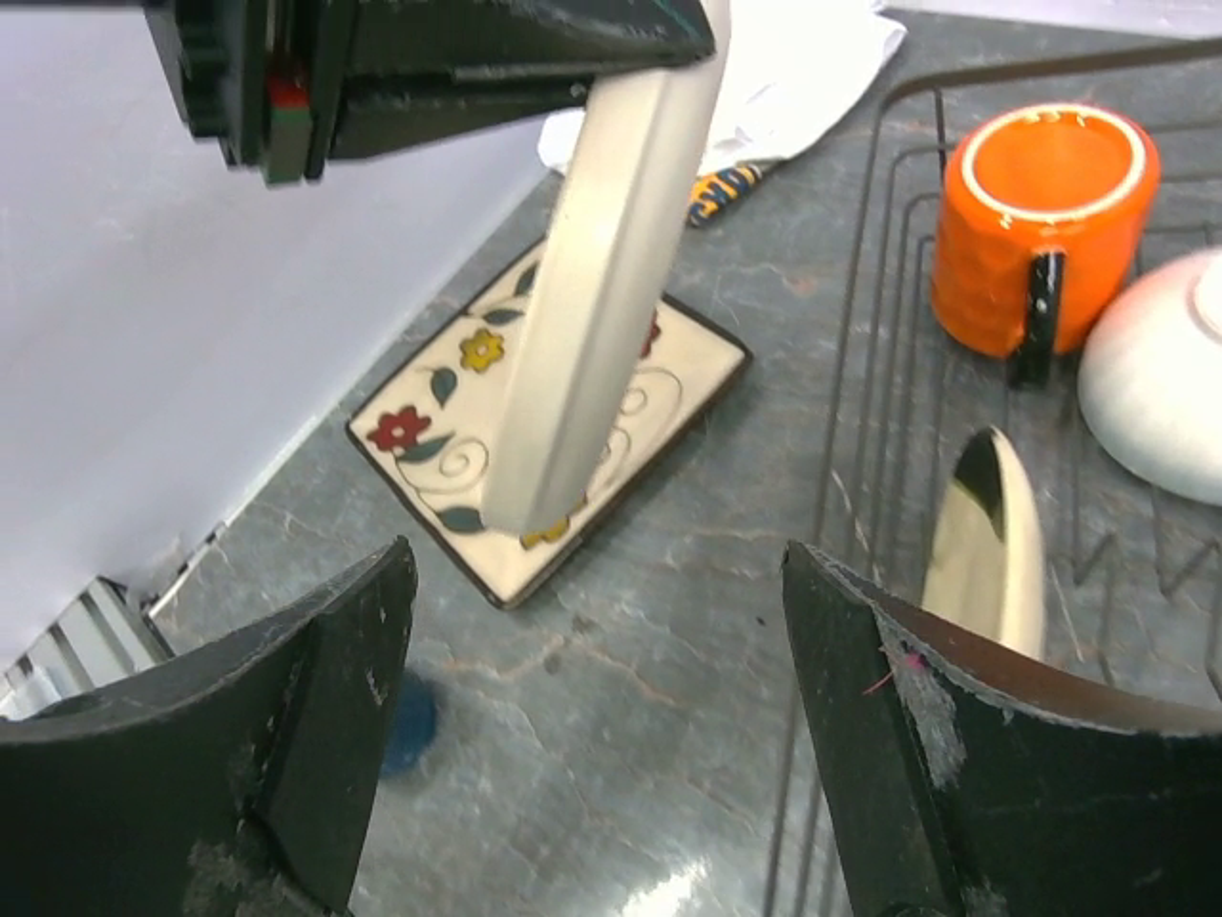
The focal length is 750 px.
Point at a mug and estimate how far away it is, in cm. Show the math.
Position in the image: (1051, 190)
Edge pixels: (943, 208), (1127, 270)
Size in the image = √((1127 - 943)² + (270 - 208)²) = 194 px
Physical size ≈ 8.4 cm
Distance = focal length × physical size / size in the image = 750 × 8.4 / 194 = 32.5 cm
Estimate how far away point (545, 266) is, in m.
0.161
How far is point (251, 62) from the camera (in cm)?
11.9
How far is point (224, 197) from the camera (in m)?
0.507
